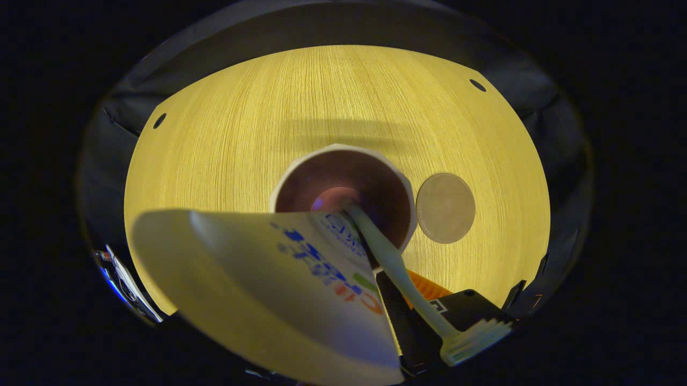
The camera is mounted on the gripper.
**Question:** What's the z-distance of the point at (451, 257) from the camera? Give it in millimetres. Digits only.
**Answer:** 196

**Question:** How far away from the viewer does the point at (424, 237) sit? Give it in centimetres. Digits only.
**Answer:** 19.6

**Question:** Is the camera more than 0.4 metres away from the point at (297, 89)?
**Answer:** No.

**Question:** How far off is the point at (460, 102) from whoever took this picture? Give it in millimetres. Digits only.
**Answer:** 239

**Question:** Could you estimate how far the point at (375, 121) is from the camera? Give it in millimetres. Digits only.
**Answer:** 231

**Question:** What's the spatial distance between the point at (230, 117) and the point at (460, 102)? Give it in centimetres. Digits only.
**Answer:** 44.1

